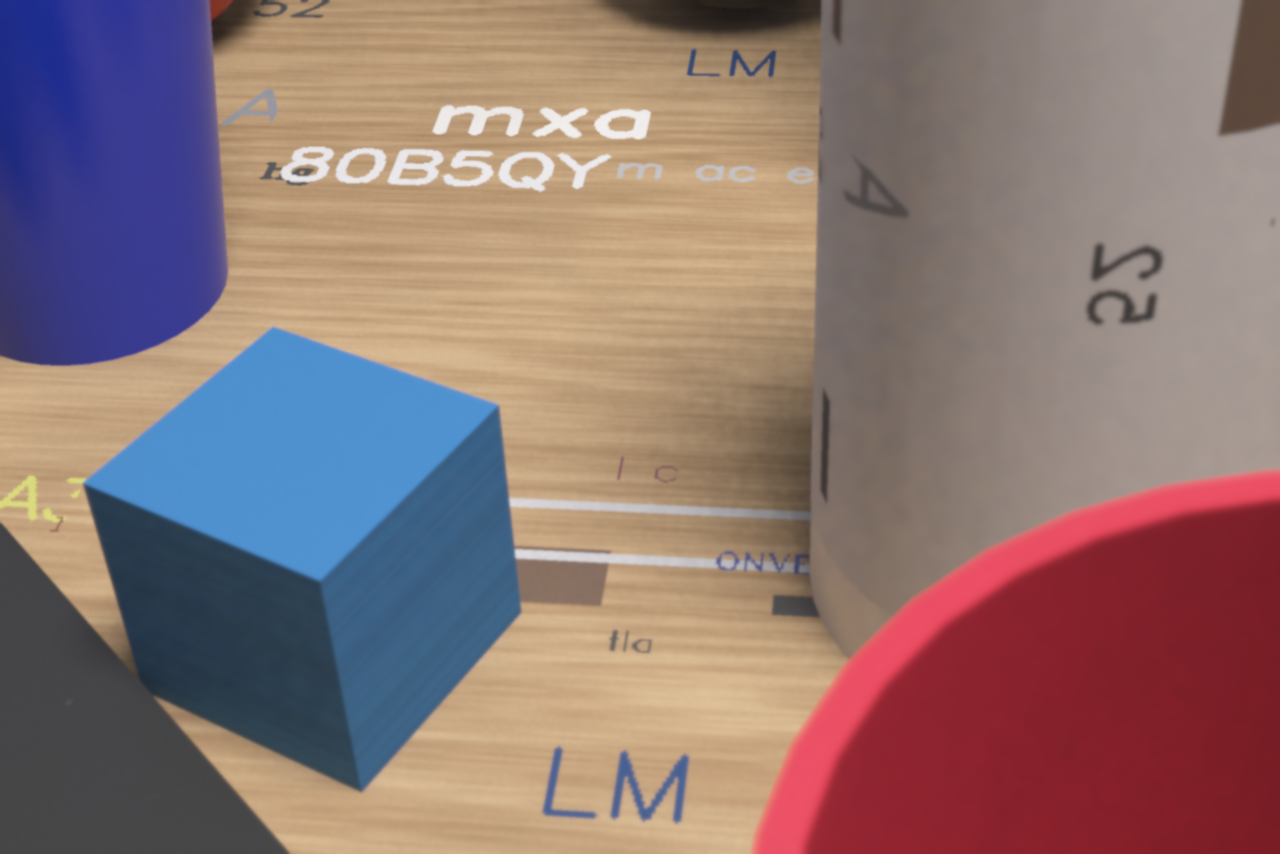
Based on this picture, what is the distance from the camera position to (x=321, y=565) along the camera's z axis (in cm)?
23.6

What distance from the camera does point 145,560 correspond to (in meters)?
0.253

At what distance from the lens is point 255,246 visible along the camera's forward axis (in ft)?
1.197

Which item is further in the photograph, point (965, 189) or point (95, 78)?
point (95, 78)

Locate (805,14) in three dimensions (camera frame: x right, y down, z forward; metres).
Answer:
(0.037, -0.093, 0.430)

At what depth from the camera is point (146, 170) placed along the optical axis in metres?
0.318

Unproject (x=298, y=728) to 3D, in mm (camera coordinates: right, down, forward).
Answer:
(-46, 41, 257)

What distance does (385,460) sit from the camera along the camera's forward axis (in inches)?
9.89

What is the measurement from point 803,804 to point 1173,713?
0.047m

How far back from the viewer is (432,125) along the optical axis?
39.8cm

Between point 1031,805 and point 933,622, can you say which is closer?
point 933,622

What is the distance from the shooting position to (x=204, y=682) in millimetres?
264

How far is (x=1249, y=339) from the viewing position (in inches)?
8.74

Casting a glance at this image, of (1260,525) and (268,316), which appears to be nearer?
(1260,525)

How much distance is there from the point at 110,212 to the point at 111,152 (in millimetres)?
12

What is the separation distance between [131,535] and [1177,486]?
153 millimetres

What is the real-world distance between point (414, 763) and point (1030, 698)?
0.135m
